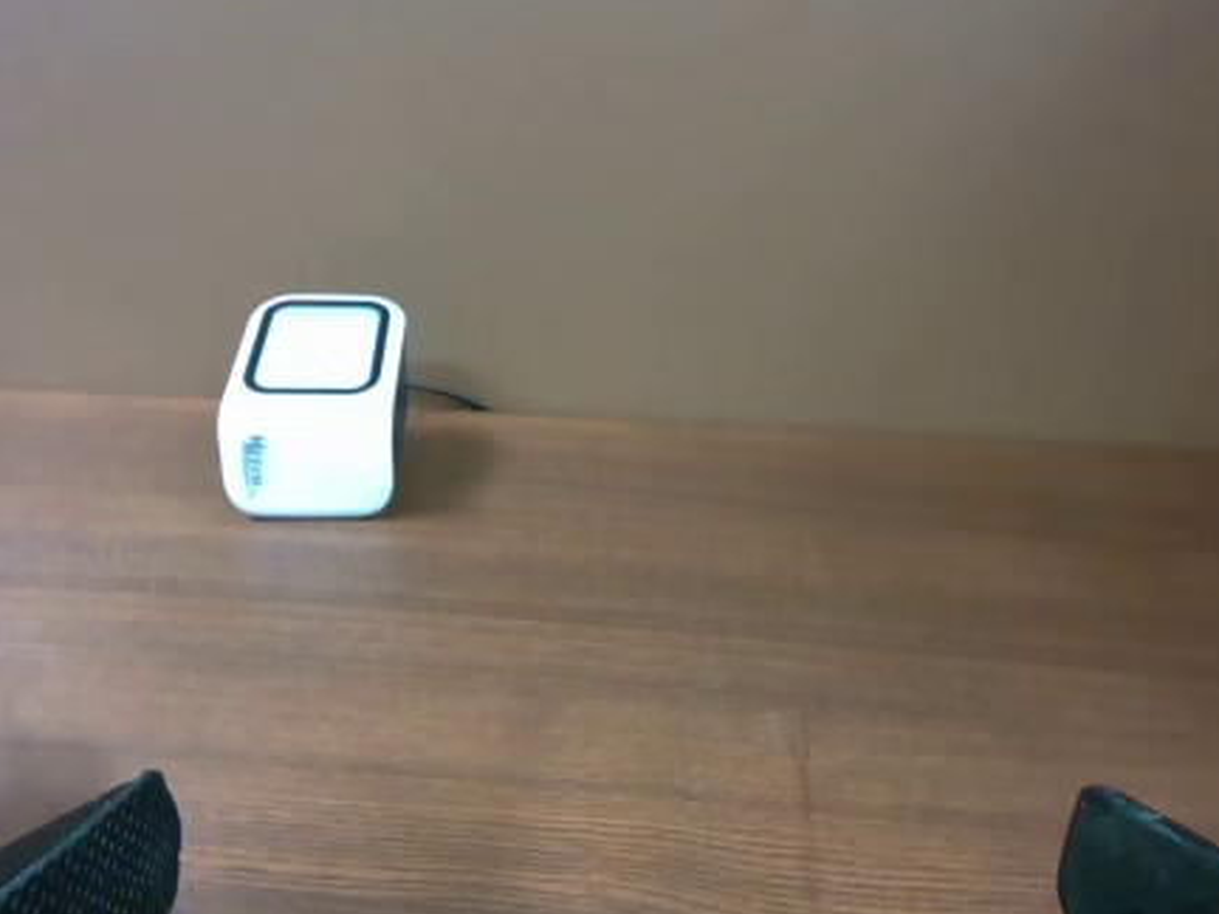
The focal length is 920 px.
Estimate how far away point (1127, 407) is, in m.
0.622
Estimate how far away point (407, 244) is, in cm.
58.5
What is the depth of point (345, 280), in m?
0.598
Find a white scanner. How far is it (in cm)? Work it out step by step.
Position in the image: (311, 399)
Edge pixels: (224, 402), (405, 408)
Apparent span = √((405 − 224)² + (408 − 402)²) = 181 px
Real span ≈ 9.3 cm
Depth = focal length × real span / apparent span = 920 × 9.3 / 181 = 47.3 cm
